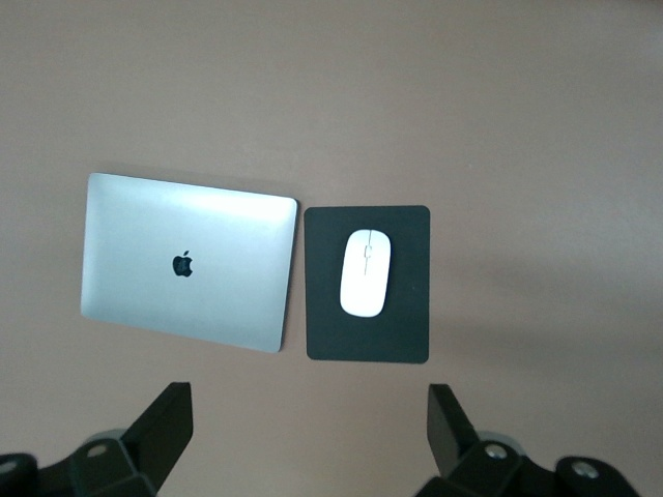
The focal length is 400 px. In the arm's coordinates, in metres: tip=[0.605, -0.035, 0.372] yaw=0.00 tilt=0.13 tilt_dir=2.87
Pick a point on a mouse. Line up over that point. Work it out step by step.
Mouse: at (365, 279)
Going straight down, the gripper lands at: (363, 285)
Offset right in the image ≈ 0.003 m
Offset up in the image ≈ 0.009 m
Image right, in the arm's axes = (cos(yaw), sin(yaw)) = (cos(0.00), sin(0.00)) = (1.000, 0.000)
Image up, in the arm's axes = (-sin(yaw), cos(yaw)) = (0.000, 1.000)
Move = offset right · image right + offset up · image up = 0.003 · (1.000, 0.000) + 0.009 · (0.000, 1.000) = (0.003, 0.009) m
New position = tip + move = (0.605, -0.035) + (0.003, 0.009) = (0.608, -0.026) m
Length of the move = √(0.003² + 0.009²) = 0.009 m
Lined up to begin with (within 0.02 m)? 0.009 < 0.02, so yes
